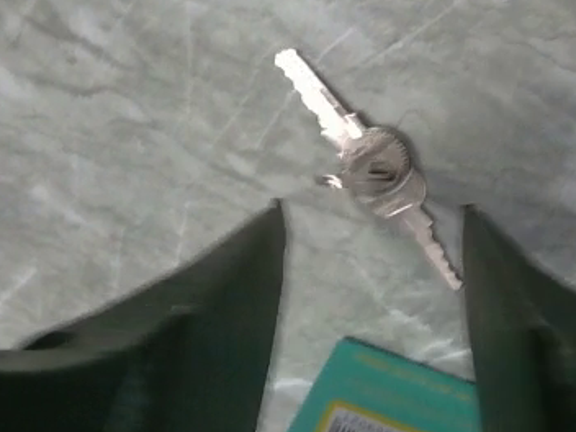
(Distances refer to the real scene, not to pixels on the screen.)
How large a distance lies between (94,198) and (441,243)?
0.123 m

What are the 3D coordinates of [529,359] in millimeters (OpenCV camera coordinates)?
(27, 16, 71)

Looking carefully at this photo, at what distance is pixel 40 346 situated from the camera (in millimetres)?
82

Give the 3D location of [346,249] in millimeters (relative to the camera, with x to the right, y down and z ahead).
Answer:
(17, 10, 190)

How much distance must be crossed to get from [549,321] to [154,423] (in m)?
0.049

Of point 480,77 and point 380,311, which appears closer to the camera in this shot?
point 480,77

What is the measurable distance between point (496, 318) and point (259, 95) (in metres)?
0.101

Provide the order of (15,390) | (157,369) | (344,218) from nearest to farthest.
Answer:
1. (15,390)
2. (157,369)
3. (344,218)

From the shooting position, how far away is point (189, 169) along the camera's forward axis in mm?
202

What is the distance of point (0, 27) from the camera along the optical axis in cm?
20.6

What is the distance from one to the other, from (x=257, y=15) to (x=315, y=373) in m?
0.128

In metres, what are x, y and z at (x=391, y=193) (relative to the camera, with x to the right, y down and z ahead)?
(0.028, -0.006, 0.170)

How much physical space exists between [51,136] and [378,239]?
11.6 centimetres

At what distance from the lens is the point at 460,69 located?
14.1 cm

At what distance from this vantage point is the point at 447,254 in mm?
174

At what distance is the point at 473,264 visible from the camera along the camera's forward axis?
0.401 ft

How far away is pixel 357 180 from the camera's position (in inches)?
6.82

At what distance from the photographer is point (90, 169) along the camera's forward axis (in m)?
0.224

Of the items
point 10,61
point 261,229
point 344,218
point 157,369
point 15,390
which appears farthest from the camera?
point 10,61

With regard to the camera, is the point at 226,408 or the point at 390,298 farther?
the point at 390,298

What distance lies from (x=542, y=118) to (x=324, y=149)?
59mm

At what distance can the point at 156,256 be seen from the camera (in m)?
0.235

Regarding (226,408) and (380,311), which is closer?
(226,408)
